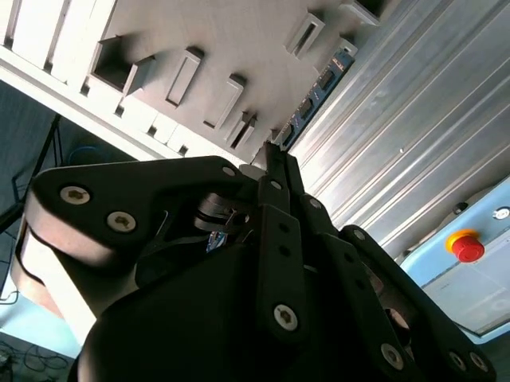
Question: Let me know whether the red button exceeds 15 mm in width. (Y/N)
Answer: Y

Question: camera to the red button distance pls
Answer: 334 mm

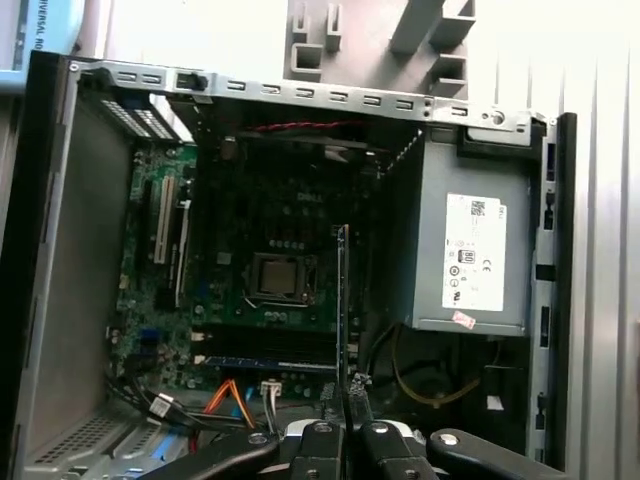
Question: Let me know whether the white label at 476,219 exceeds 72 mm in width. (Y/N)
Answer: N

Question: camera to the white label at 476,219 distance pls
Answer: 273 mm

